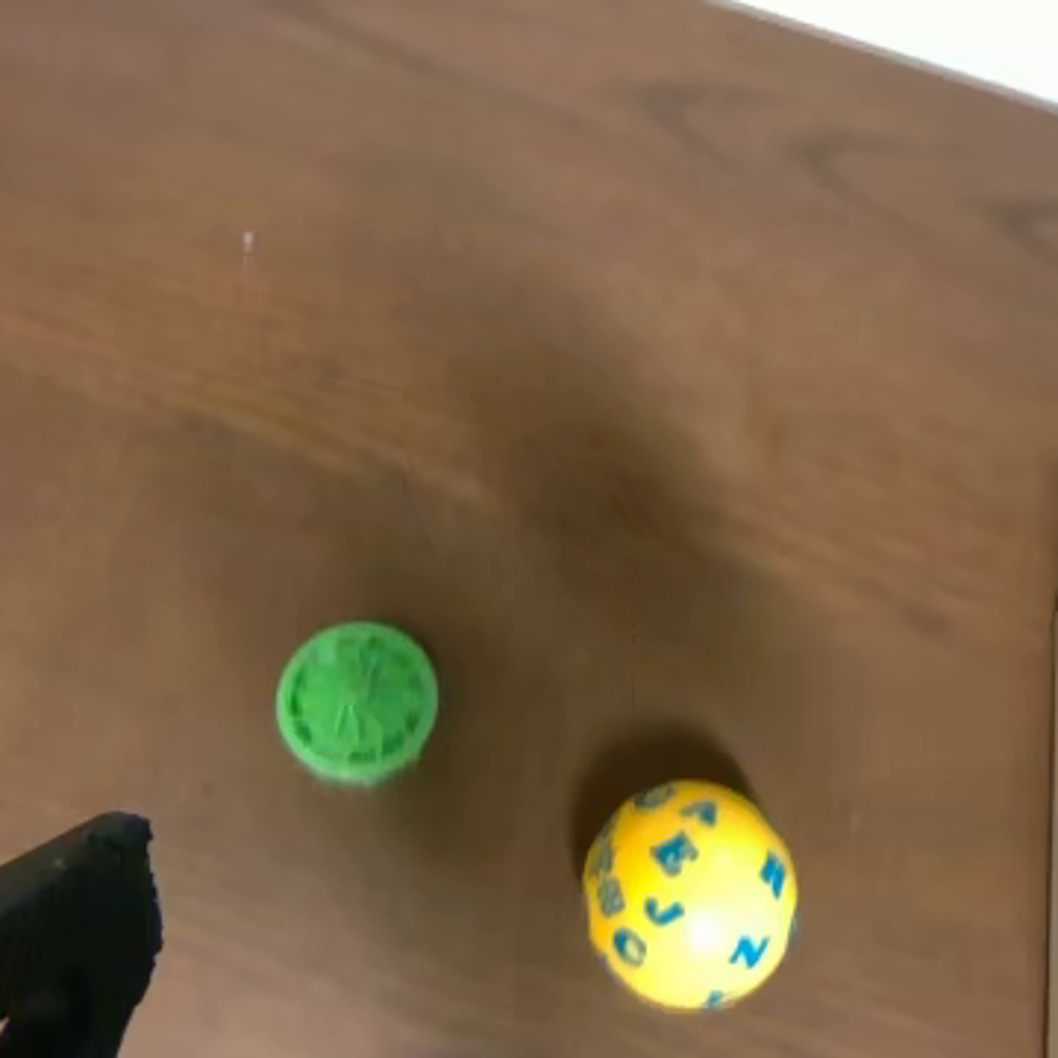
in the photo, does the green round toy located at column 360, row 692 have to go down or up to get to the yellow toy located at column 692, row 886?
Down.
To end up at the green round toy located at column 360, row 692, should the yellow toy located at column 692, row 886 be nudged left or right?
Left.
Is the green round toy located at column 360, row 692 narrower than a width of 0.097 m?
Yes.
